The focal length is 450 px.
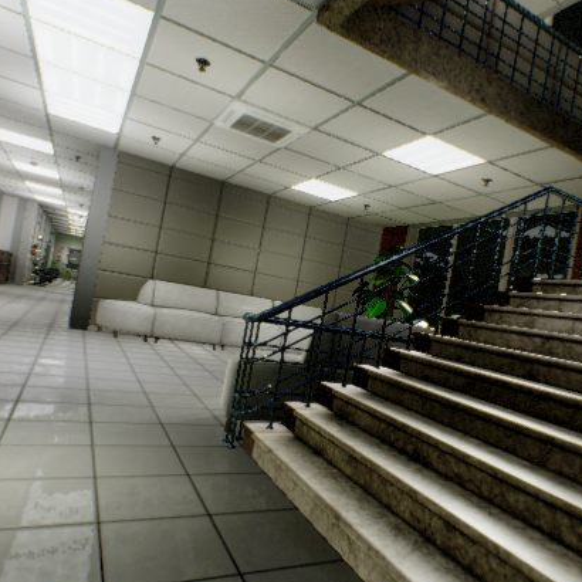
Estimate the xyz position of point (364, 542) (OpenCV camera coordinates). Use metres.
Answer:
(0.31, 1.07, 1.87)

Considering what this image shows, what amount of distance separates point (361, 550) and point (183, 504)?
952 millimetres

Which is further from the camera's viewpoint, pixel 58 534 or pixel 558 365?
pixel 558 365

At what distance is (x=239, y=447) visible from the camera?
11.0ft

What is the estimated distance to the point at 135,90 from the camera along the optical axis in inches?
225

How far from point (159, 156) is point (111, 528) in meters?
7.45

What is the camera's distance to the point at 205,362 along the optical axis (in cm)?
698

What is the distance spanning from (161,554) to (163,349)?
233 inches

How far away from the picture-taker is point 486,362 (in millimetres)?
3232

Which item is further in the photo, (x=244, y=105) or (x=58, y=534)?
(x=244, y=105)

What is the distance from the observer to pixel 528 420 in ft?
7.73

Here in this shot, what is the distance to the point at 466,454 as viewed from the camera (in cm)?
217

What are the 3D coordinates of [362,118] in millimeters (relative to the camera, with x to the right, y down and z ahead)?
(822, -1925, 5126)

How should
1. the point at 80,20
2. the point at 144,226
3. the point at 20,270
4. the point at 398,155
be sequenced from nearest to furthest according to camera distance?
the point at 80,20
the point at 398,155
the point at 144,226
the point at 20,270

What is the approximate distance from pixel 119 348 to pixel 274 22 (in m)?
5.10

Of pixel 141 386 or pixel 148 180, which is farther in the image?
pixel 148 180

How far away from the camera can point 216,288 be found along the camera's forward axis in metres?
9.40

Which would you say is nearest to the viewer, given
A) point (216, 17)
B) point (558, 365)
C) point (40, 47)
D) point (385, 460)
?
point (385, 460)

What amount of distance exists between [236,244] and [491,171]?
5.28 metres

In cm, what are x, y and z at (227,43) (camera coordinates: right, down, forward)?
(-54, -219, 419)

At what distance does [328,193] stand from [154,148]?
3.16 m

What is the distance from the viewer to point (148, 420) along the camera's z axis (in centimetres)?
367

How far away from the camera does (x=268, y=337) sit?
8.96m
